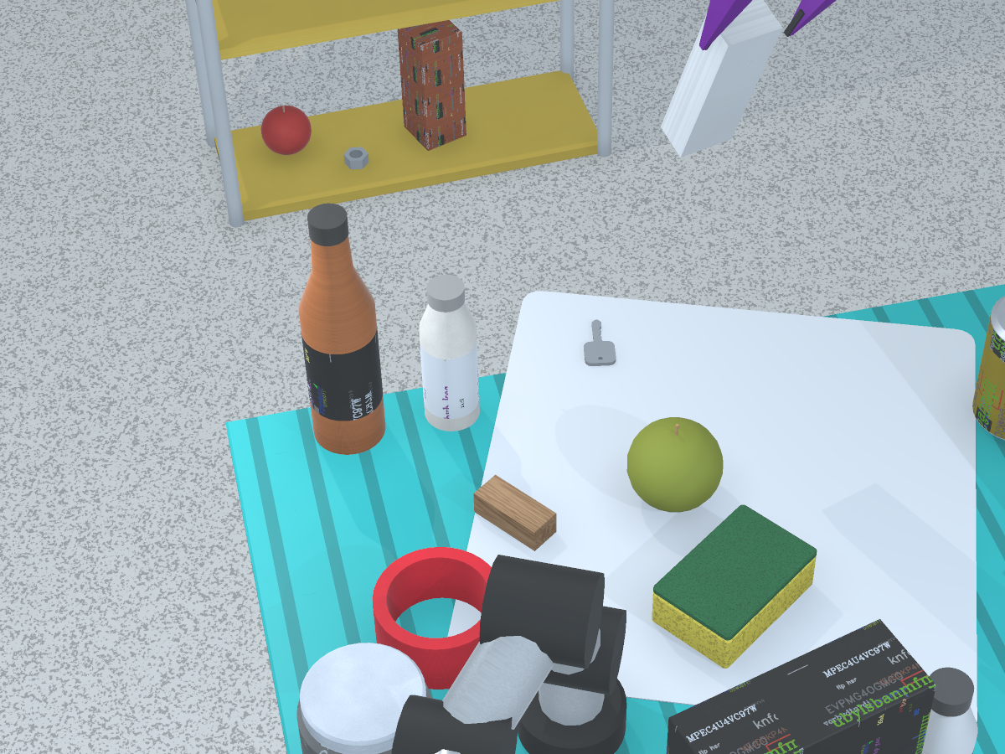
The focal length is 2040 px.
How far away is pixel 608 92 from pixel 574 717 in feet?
5.73

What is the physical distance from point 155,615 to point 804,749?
1434 millimetres

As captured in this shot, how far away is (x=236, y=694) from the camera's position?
2.43 m

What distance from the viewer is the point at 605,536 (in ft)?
5.27

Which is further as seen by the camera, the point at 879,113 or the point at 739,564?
the point at 879,113

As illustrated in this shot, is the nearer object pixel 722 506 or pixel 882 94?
pixel 722 506

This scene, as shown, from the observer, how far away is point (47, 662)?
2.47 metres

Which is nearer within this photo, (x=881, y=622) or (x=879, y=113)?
(x=881, y=622)

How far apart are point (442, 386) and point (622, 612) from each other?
330mm

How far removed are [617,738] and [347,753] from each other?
0.770 ft

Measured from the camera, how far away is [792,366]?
68.38 inches

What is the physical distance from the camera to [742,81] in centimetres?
149.7

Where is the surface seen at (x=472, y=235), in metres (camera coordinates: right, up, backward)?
(-0.044, 0.208, -3.006)

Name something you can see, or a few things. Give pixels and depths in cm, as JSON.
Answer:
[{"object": "jar", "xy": [356, 699], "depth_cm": 131.5}, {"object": "block", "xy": [720, 81], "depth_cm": 147.9}]

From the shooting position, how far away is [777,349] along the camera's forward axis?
5.746ft

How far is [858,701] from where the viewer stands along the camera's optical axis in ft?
4.07

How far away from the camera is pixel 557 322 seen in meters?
1.78

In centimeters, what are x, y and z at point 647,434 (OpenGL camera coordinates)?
(11.4, -4.5, -159.6)
